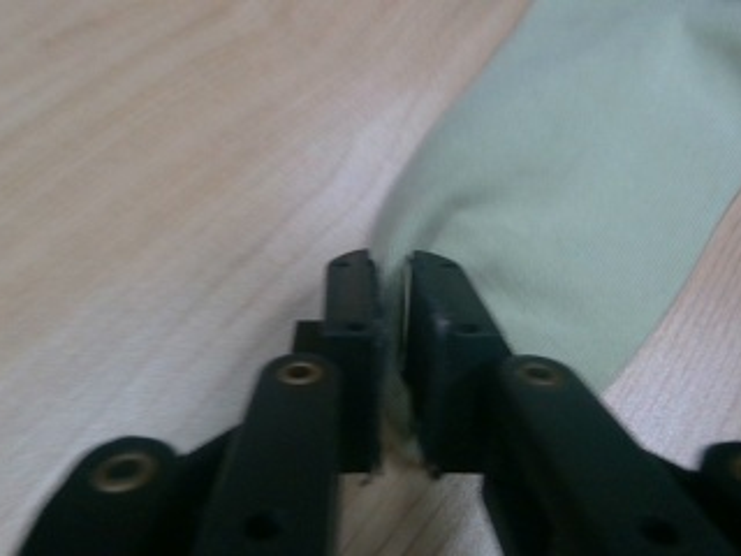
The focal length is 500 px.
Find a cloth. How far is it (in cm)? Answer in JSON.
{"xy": [575, 172], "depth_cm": 11.7}
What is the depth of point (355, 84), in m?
0.146
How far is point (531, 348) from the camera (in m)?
0.098
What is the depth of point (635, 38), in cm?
13.9
